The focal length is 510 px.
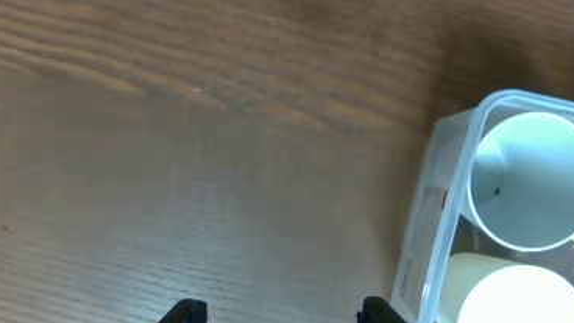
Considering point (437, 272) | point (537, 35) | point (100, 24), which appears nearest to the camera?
point (437, 272)

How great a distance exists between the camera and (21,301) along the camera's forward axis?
0.356 meters

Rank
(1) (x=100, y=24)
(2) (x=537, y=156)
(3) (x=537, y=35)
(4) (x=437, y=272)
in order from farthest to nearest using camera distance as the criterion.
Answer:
1. (3) (x=537, y=35)
2. (1) (x=100, y=24)
3. (2) (x=537, y=156)
4. (4) (x=437, y=272)

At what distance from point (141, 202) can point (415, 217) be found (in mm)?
196

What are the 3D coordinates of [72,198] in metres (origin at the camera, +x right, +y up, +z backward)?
(-0.153, -0.027, -0.355)

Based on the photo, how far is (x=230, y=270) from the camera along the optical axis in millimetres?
366

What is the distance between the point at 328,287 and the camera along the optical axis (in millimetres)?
372

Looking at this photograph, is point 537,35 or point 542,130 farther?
point 537,35

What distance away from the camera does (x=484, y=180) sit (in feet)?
1.219

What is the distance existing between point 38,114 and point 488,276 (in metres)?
0.312

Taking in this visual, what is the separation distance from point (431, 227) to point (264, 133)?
130mm

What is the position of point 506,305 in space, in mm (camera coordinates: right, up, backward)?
(122, -80, -288)

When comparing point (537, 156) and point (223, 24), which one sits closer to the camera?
point (537, 156)

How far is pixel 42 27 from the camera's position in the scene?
13.73 inches

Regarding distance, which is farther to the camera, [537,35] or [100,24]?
[537,35]

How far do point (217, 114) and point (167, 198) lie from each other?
0.070 metres

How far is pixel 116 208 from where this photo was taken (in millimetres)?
358

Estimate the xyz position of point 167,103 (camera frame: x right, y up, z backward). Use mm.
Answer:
(-85, 41, -358)

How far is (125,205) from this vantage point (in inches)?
14.11

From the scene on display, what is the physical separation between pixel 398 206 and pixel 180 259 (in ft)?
0.532

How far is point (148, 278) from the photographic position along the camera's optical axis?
1.187 ft

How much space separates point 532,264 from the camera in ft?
1.247

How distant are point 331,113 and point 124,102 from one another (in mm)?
148
